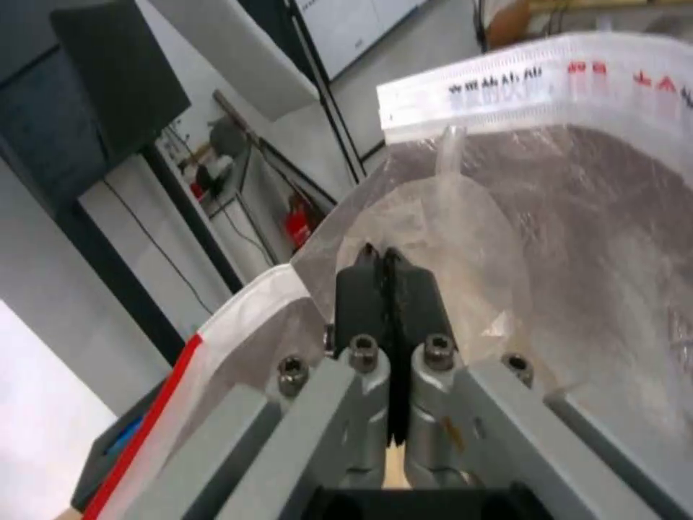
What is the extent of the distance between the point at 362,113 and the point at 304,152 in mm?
544

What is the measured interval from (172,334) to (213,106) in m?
2.069

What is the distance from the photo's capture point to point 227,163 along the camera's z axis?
7.064 feet

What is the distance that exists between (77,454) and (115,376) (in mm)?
137

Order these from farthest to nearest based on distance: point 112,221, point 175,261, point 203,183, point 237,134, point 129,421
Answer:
point 237,134, point 203,183, point 175,261, point 112,221, point 129,421

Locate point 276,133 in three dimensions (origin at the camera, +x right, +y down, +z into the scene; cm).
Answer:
(-59.5, -77.0, 289.9)

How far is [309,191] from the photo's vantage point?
115.33 inches

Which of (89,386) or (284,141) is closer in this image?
(89,386)

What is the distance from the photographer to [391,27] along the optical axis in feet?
8.615

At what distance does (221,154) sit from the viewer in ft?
7.607

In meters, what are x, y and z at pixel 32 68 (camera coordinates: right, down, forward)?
(-0.579, -0.261, 0.641)

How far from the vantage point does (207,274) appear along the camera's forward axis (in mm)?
1367

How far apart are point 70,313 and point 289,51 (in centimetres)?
119.6

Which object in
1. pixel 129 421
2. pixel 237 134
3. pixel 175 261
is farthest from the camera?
pixel 237 134

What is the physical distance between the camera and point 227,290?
146.7cm

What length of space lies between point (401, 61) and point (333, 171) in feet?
2.864

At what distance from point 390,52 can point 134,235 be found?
2.381 m

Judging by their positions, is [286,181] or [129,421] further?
[286,181]

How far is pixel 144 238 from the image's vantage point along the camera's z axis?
1.089 metres

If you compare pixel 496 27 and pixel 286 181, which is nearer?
pixel 496 27

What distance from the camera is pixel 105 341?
823 millimetres

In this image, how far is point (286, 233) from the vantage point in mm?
2717

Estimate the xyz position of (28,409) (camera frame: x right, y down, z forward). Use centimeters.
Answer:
(-65.7, 23.1, 71.7)
